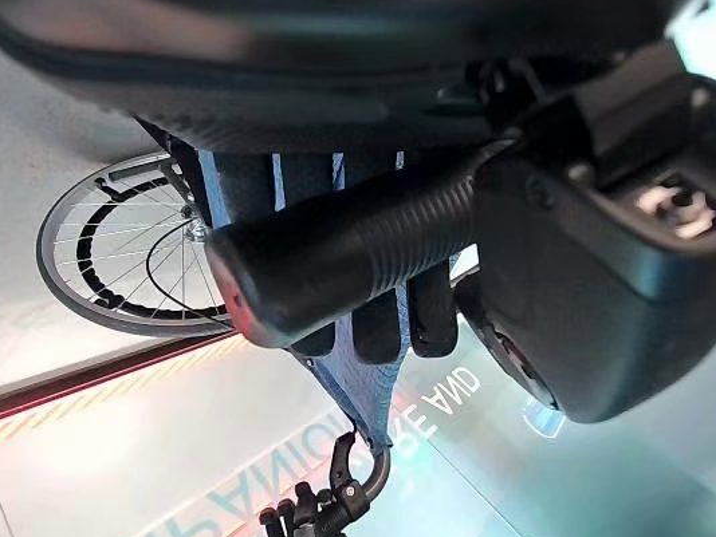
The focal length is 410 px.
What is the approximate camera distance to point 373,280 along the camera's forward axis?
0.095 m

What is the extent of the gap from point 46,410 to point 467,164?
137.9 centimetres

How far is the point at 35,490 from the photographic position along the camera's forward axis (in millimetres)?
939

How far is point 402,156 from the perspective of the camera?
0.325 feet

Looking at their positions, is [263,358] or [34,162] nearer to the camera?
[34,162]

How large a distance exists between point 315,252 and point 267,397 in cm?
134.0

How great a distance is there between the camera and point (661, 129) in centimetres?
5.6

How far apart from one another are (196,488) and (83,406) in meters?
0.406

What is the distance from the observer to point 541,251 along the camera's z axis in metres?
0.067

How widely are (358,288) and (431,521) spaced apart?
1.328m

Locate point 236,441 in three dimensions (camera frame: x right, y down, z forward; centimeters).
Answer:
(-35.7, 50.7, 116.6)

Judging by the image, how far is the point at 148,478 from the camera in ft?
3.349

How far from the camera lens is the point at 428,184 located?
9.6 cm

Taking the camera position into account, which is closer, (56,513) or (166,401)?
(56,513)

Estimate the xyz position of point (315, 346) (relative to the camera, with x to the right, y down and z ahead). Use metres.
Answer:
(-0.014, 0.025, 0.130)

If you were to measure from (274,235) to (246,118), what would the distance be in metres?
0.028

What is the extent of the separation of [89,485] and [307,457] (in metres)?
0.561

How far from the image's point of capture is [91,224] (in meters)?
0.752

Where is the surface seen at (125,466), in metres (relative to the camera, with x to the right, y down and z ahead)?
(-0.607, 0.517, 1.029)

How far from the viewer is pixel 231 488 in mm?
1052

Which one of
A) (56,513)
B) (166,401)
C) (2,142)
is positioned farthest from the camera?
(166,401)

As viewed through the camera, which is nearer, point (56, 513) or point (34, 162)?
point (34, 162)

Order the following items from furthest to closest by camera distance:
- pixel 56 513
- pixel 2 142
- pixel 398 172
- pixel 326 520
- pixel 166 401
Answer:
pixel 166 401 → pixel 56 513 → pixel 2 142 → pixel 326 520 → pixel 398 172
